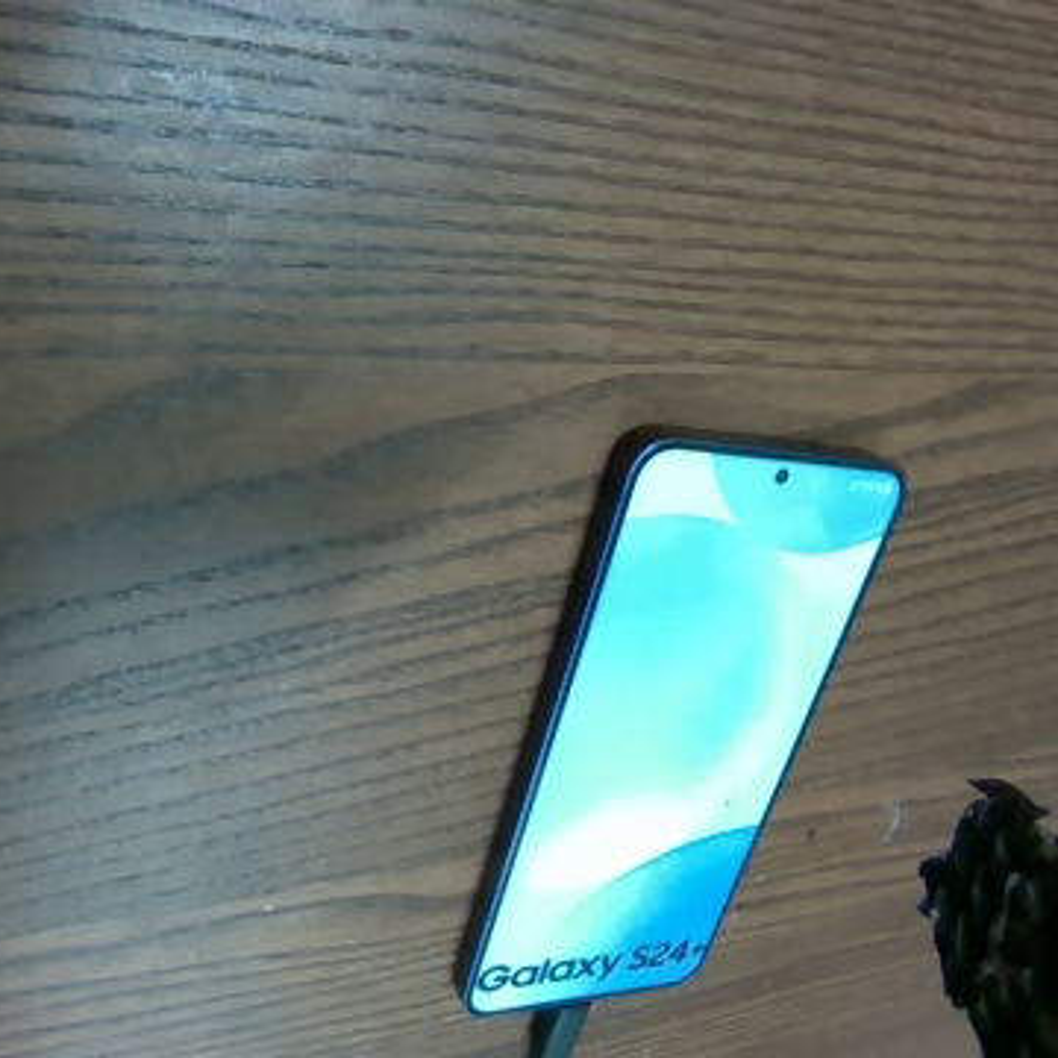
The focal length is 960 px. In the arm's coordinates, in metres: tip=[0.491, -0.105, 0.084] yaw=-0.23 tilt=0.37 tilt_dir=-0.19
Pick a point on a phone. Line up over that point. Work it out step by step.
Phone: at (739, 530)
Where the gripper would land: (241, 520)
Error right in the picture ≈ 0.104 m
Error up in the picture ≈ -0.016 m
Picture right, in the arm's axes = (cos(yaw), sin(yaw)) = (cos(-0.23), sin(-0.23)) = (0.974, -0.228)
Picture up, in the arm's axes = (-sin(yaw), cos(yaw)) = (0.228, 0.974)
Move = error right · picture right + error up · picture up = 0.104 · (0.974, -0.228) + (-0.016) · (0.228, 0.974) = (0.098, -0.039) m
Goal = tip + move = (0.491, -0.105) + (0.098, -0.039) = (0.589, -0.144) m
Length of the move = √(0.098² + (-0.039)²) = 0.105 m
Already lined up (within 0.02 m)? 0.105 ≥ 0.02, so no
